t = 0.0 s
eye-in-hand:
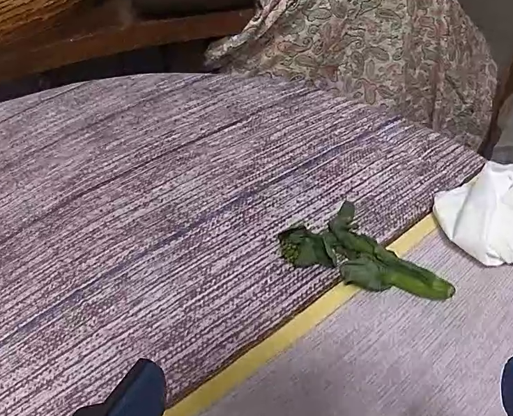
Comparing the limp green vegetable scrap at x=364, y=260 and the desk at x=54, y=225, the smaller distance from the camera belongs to the limp green vegetable scrap.
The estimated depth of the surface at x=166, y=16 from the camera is 57.8 cm.
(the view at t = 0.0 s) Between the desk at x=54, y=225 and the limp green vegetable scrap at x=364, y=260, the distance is 19.5 cm.
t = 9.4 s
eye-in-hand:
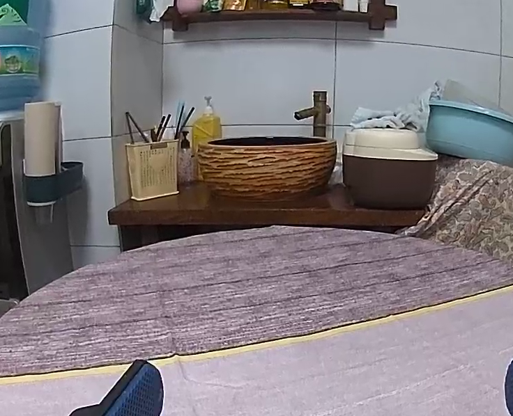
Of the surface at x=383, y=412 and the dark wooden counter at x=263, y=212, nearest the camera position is the surface at x=383, y=412.
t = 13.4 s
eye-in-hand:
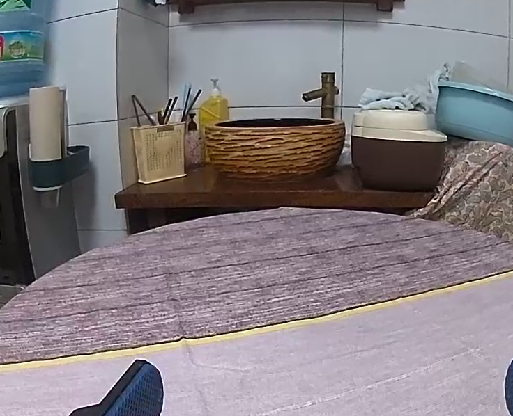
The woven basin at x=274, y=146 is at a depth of 102.0 cm.
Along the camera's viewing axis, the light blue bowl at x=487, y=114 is 96.7 cm out.
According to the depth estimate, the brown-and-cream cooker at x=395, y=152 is 92.7 cm from the camera.
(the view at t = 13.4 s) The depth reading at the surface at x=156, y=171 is 117.8 cm.
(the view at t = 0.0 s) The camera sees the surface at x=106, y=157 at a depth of 30.8 cm.
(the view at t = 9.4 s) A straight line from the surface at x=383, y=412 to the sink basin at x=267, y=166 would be 77.6 cm long.
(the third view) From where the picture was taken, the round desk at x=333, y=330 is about 41.0 cm away.
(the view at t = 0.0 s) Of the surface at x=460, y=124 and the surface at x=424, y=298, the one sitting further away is the surface at x=460, y=124.
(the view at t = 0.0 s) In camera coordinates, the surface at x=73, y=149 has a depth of 31.8 cm.
